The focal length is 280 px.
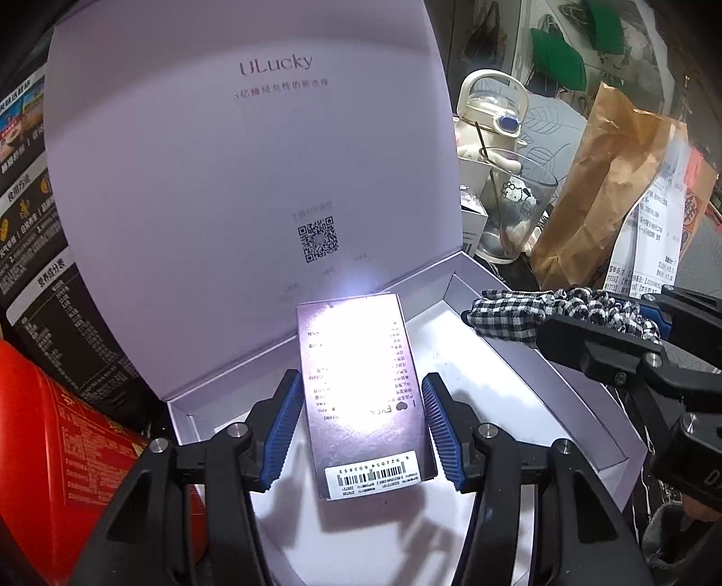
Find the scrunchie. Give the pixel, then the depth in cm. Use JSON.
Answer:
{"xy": [510, 316], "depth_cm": 10.2}

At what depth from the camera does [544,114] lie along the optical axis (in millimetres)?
418

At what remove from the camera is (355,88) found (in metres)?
0.106

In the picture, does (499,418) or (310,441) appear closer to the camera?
(310,441)

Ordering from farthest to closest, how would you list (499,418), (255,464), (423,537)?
(499,418) > (423,537) > (255,464)

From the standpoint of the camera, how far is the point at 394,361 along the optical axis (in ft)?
0.395

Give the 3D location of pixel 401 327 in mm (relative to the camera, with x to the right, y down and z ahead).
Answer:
(20, 11, 130)

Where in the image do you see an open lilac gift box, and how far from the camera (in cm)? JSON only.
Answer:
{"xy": [542, 374], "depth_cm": 17.0}

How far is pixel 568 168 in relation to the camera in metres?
0.391

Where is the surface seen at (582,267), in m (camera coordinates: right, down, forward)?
(0.190, -0.033, 0.179)

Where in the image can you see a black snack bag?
(32, 253)

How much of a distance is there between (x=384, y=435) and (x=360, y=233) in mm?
99

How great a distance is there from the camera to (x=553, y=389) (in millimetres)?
163

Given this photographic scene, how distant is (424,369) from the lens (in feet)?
0.635

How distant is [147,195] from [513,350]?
24.3 cm

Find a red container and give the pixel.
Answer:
(59,451)

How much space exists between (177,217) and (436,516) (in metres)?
0.208

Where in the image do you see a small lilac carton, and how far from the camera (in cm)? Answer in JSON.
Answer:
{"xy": [361, 388], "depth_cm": 11.2}

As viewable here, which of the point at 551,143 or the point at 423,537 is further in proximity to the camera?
the point at 551,143

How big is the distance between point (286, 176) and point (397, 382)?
0.335ft

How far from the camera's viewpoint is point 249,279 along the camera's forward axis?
119 mm

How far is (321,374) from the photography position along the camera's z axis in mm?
114
